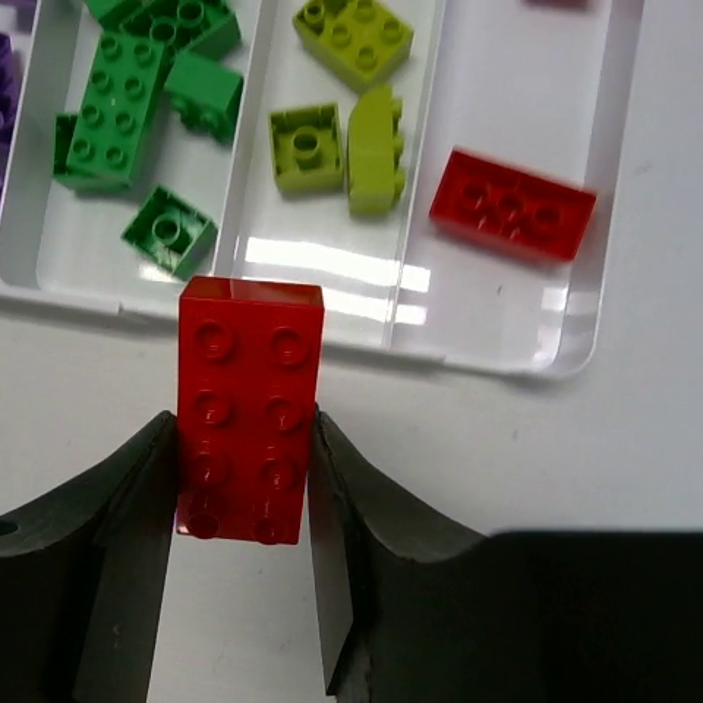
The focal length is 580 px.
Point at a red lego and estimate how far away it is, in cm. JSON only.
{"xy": [249, 333], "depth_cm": 12.8}
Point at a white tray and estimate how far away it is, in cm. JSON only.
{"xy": [523, 81], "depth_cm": 26.8}
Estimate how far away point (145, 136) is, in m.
0.262
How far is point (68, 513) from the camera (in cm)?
8.2
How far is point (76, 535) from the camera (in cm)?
7.1
